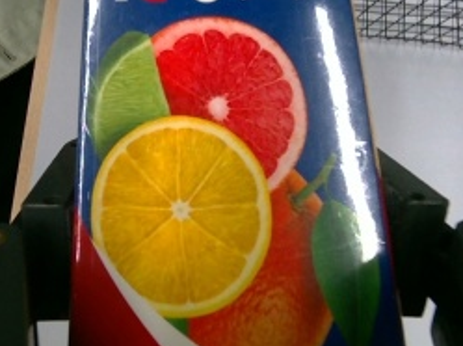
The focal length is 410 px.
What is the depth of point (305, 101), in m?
0.076
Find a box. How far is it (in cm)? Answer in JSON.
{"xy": [231, 261], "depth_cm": 6.9}
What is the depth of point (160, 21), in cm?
8.1
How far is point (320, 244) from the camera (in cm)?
6.9
